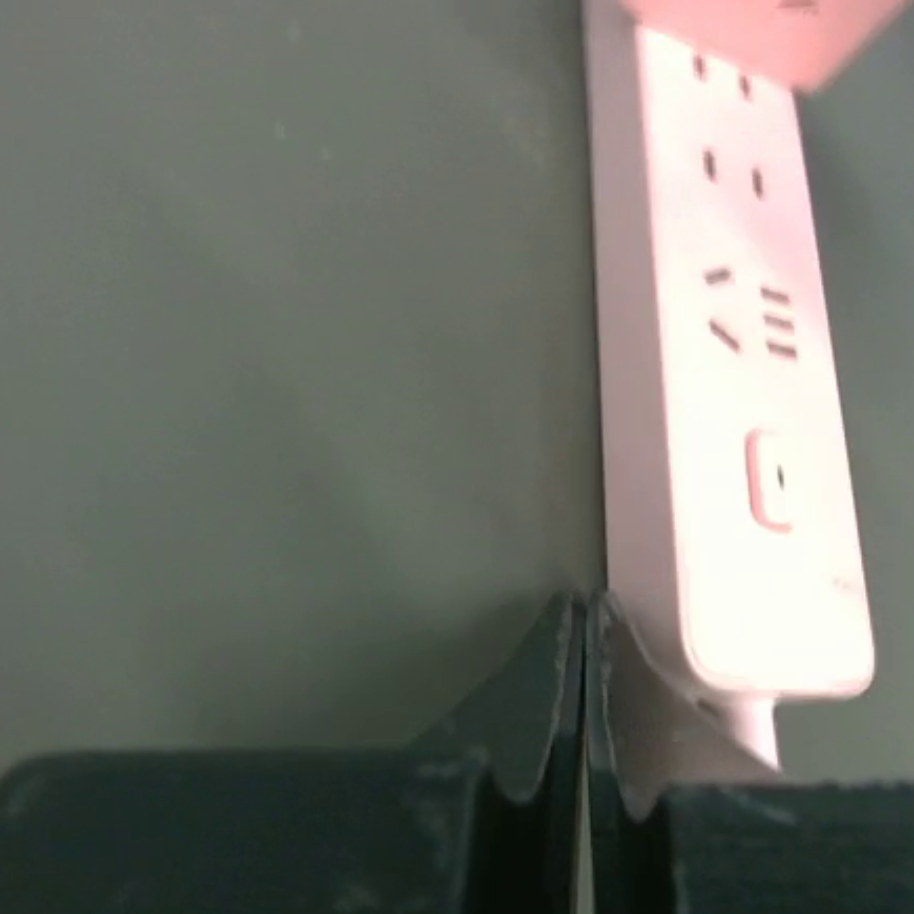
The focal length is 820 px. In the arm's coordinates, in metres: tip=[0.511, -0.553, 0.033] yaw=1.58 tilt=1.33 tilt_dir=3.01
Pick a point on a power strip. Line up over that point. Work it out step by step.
Power strip: at (732, 545)
Where the gripper would land: (583, 611)
Error right in the image ≈ 0.014 m
Error up in the image ≈ 0.007 m
Image right, in the arm's axes = (cos(yaw), sin(yaw)) = (cos(1.58), sin(1.58)) = (-0.009, 1.000)
Image up, in the arm's axes = (-sin(yaw), cos(yaw)) = (-1.000, -0.009)
Move = error right * image right + error up * image up = 0.014 * (-0.009, 1.000) + 0.007 * (-1.000, -0.009) = (-0.007, 0.014) m
Target = tip + move = (0.511, -0.553) + (-0.007, 0.014) = (0.504, -0.539) m
Distance to move = sqrt((-0.007)^2 + 0.014^2) = 0.016 m
Already lined up (within 0.02 m)? 0.016 < 0.02, so yes
